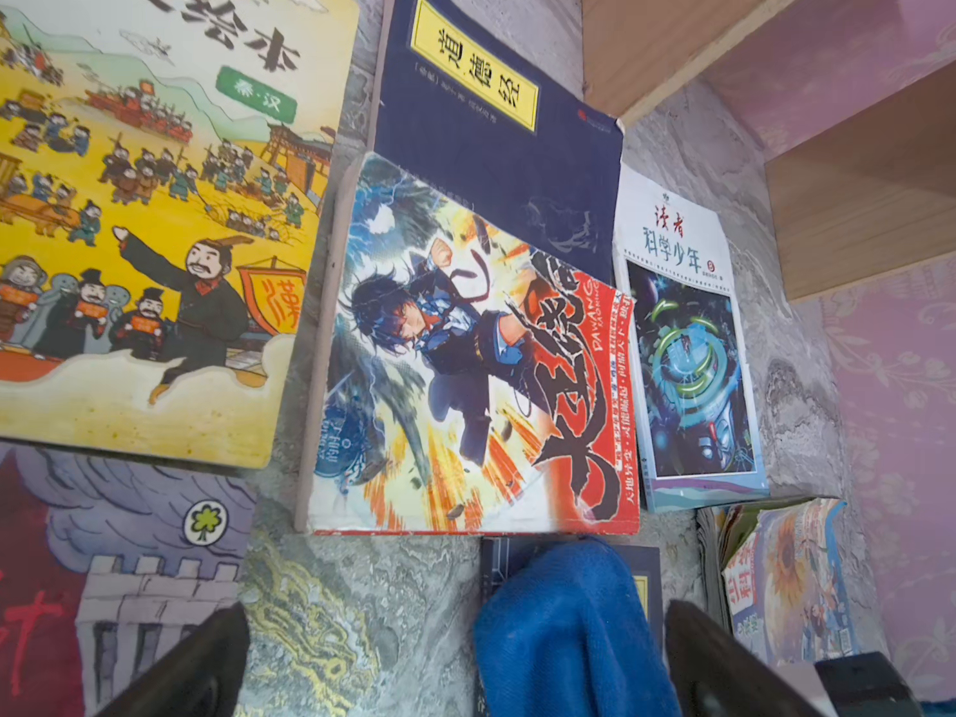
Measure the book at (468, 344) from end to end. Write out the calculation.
Real size ≈ 14.6 cm
Opposite edges: (467, 531), (469, 209)
Size in pixels = √((469 − 467)² + (531 − 209)²) = 322 px
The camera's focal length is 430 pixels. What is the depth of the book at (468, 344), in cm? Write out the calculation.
Depth = focal length × real size ÷ size in pixels = 430 × 14.6 ÷ 322 = 19.5 cm
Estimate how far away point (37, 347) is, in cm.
12.8
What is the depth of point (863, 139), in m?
0.515
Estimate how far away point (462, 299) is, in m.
0.213
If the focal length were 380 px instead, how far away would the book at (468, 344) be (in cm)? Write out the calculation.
Depth = focal length × real size ÷ size in pixels = 380 × 14.6 ÷ 322 = 17.2 cm
